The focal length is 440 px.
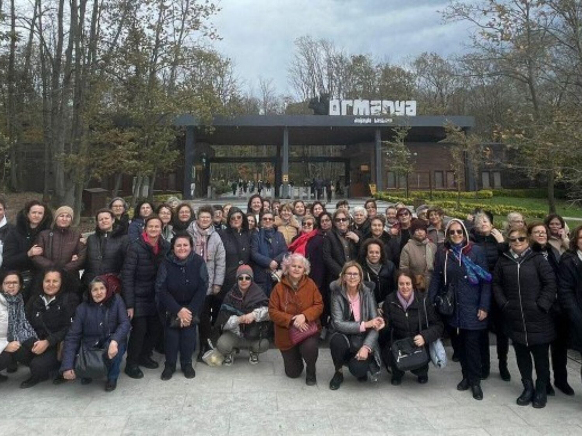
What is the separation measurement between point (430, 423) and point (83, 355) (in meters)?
3.25

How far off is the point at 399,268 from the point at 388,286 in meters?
0.52

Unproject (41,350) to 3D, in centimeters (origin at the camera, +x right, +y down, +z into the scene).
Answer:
(-245, 130, 438)

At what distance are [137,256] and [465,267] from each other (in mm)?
3414

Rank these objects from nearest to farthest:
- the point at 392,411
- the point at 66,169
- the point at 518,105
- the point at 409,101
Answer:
the point at 392,411, the point at 66,169, the point at 518,105, the point at 409,101

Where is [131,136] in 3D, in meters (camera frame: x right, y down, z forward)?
(-6.54, -3.34, 18.21)

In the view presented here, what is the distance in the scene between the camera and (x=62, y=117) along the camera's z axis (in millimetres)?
18075

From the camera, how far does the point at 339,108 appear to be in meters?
29.9

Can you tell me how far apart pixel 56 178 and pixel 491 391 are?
705 inches

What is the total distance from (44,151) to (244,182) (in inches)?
1014

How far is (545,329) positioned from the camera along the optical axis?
3971 mm

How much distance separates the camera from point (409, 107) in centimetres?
2940

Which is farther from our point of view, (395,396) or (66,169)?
(66,169)

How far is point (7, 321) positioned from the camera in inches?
174

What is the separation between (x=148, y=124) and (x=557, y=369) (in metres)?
18.4

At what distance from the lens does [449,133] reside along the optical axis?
2283 cm

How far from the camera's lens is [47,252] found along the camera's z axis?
4.87 m

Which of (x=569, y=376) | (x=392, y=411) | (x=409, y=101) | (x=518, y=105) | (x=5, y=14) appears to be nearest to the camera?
(x=392, y=411)

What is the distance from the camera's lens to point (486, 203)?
26.2 m

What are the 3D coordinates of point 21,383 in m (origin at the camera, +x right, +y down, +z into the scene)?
(-2.74, 1.68, 4.55)

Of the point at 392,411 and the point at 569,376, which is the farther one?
the point at 569,376

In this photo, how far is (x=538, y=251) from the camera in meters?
4.21
